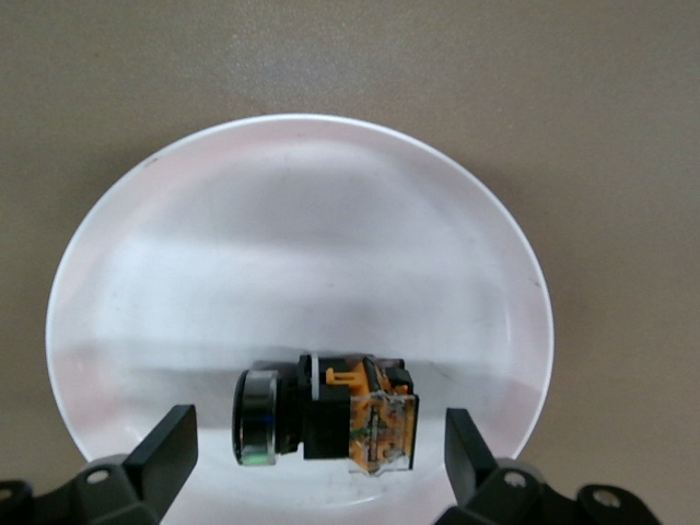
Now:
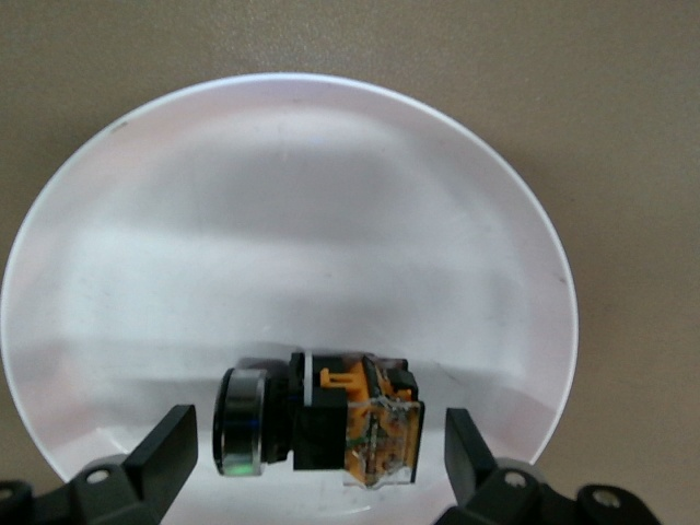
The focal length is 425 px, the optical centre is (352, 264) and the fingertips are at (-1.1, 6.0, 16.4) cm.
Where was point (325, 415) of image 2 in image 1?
[331, 409]
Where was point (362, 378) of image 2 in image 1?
[363, 376]
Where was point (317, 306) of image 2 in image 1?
[322, 312]
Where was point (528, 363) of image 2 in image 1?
[512, 360]
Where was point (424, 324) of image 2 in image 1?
[418, 327]
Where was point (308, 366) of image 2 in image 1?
[315, 367]
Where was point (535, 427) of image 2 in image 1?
[520, 417]
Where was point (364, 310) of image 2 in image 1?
[364, 315]
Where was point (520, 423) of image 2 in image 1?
[506, 415]
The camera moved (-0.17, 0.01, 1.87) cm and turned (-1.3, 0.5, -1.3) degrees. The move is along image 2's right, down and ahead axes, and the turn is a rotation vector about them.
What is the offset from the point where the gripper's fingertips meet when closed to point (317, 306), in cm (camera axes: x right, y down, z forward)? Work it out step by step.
In image 1: (322, 312)
Lens distortion: small
Corrected for the turn = (322, 312) rotated by (1.3, -0.5, 1.3) degrees = (317, 302)
Shift in y = 302 - 306 = -4 px, too small to triangulate
Depth by eye ≈ 15.1 cm
Right of the camera = (x - centre x) * depth / focal length = (317 - 352) * 15.1 / 425 = -1.2 cm
Down from the camera = (y - centre y) * depth / focal length = (306 - 264) * 15.1 / 425 = 1.5 cm
From the fingertips = (right, down, depth) - fingertips = (-1.2, 1.5, 15.1) - (-1.1, 6.0, 16.4) = (-0.1, -4.5, -1.3) cm
Would closing now pinch that exact spot? no
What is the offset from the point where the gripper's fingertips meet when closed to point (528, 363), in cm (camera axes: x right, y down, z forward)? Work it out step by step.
In image 1: (512, 360)
Lens distortion: small
Corrected for the turn = (512, 360) rotated by (1.3, -0.5, 1.3) degrees = (505, 353)
Shift in x = 505 - 528 = -23 px
Pixels from centre = 505 - 352 = 153 px
Depth = (focal length * move right - pixels from centre * move ahead) / shift = (425 * (-0.17) - 153 * 1.87) / (-23) = (-72.25 - 286.11) / (-23) = -358.36 / (-23) = 15.6 cm
Right of the camera = (x - centre x) * depth / focal length = (528 - 352) * 15.6 / 425 = 6.5 cm
Down from the camera = (y - centre y) * depth / focal length = (363 - 264) * 15.6 / 425 = 3.6 cm
From the fingertips = (right, down, depth) - fingertips = (6.5, 3.6, 15.6) - (-1.1, 6.0, 16.4) = (7.6, -2.4, -0.8) cm
Would closing now pinch that exact spot? no
